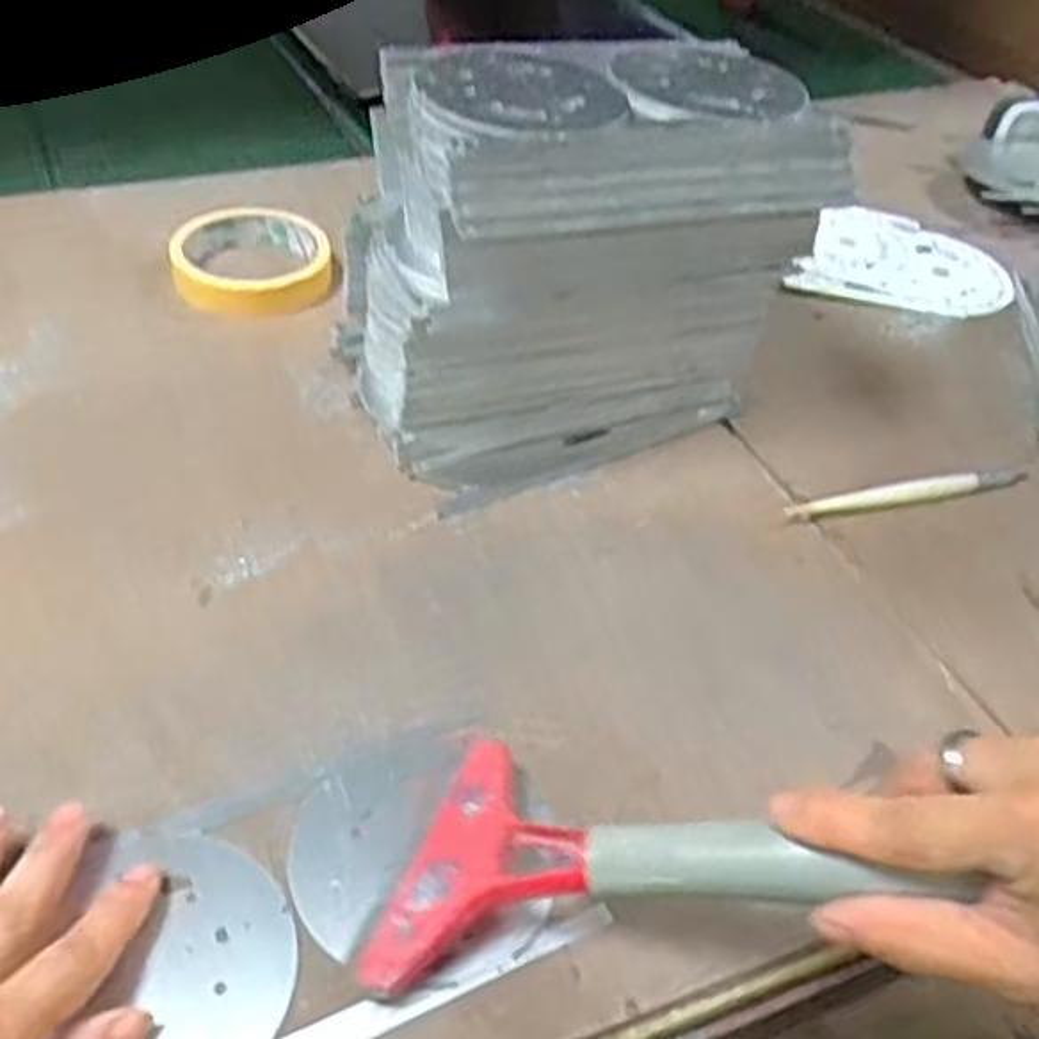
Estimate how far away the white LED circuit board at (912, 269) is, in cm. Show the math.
Edges: (792, 259), (1015, 298)
Real size ≈ 15.4 cm
Size in the image = √((1015 − 792)² + (298 − 259)²) = 226 px
Focal length ≈ 1080 px
Distance = focal length × real size ÷ size in the image = 1080 × 15.4 ÷ 226 = 73.6 cm
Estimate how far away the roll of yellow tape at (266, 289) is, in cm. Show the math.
Edges: (167, 258), (333, 258)
Real size ≈ 9.9 cm
Size in the image = 333 − 167 = 166 px
Distance = focal length × real size ÷ size in the image = 1080 × 9.9 ÷ 166 = 64.4 cm
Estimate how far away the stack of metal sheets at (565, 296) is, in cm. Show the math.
Edges: (366, 202), (851, 202)
Real size ≈ 24.5 cm
Size in the image = 851 − 366 = 485 px
Distance = focal length × real size ÷ size in the image = 1080 × 24.5 ÷ 485 = 54.6 cm
